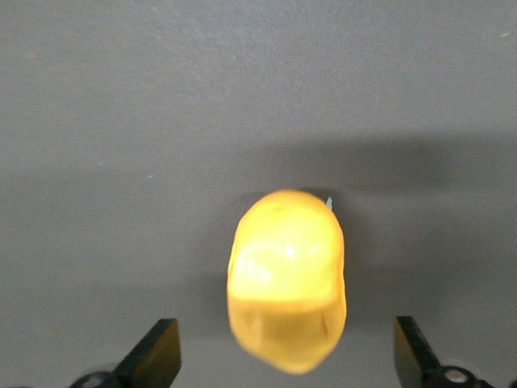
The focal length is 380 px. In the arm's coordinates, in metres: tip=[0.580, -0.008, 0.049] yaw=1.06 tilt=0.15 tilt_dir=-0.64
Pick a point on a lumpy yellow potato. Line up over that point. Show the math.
Lumpy yellow potato: at (285, 284)
Where the gripper would land: (288, 342)
Gap right in the image ≈ 0.000 m
Gap up in the image ≈ 0.029 m
Image right, in the arm's axes = (cos(yaw), sin(yaw)) = (cos(1.06), sin(1.06)) = (0.489, 0.872)
Image up, in the arm's axes = (-sin(yaw), cos(yaw)) = (-0.872, 0.489)
Move = gap right * image right + gap up * image up = 0.000 * (0.489, 0.872) + 0.029 * (-0.872, 0.489) = (-0.025, 0.014) m
Target = tip + move = (0.580, -0.008) + (-0.025, 0.014) = (0.555, 0.006) m
Distance to move = sqrt((-0.025)^2 + 0.014^2) = 0.029 m
Lined up before the move (within 0.02 m)? 0.029 >= 0.02, so no
